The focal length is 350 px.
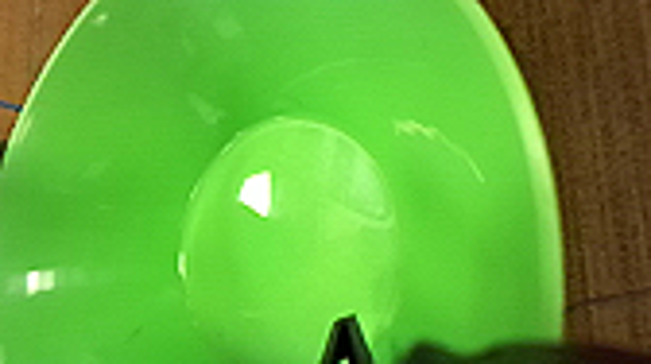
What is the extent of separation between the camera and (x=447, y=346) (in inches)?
4.05

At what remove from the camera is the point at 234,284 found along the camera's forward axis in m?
0.192

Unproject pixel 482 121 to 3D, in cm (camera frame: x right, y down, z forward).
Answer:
(3.8, -1.4, 8.4)

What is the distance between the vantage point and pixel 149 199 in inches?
7.78

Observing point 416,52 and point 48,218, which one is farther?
point 48,218

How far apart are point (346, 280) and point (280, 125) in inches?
3.48

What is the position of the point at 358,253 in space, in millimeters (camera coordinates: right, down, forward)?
(15, 33, 159)

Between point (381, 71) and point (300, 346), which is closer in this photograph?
point (381, 71)

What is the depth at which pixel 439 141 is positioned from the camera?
4.19 inches

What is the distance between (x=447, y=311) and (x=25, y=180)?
0.210 m

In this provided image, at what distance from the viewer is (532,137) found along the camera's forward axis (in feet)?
0.225

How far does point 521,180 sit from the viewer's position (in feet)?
0.233

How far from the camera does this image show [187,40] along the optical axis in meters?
0.172

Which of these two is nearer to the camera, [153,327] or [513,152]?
[513,152]

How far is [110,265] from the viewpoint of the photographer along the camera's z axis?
0.191m

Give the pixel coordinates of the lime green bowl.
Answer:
(288, 195)

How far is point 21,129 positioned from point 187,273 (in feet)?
0.370

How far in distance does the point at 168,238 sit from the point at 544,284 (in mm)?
192
